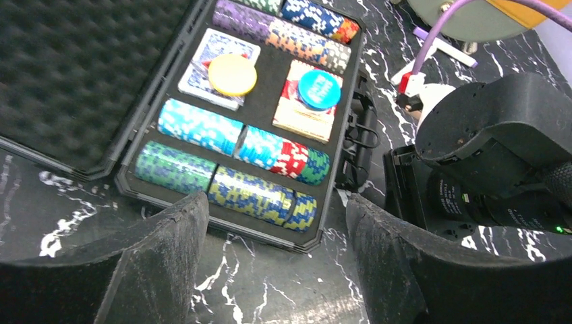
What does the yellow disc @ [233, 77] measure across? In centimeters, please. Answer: 5.0 centimeters.
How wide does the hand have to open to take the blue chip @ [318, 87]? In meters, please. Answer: 0.048 meters.
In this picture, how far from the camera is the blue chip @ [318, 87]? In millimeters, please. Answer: 325 millimeters.
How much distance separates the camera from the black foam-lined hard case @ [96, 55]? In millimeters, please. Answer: 285 millimeters.
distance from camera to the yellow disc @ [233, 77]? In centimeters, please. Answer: 30.7 centimeters.
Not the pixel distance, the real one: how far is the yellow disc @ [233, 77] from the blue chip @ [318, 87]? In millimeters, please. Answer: 95 millimeters.
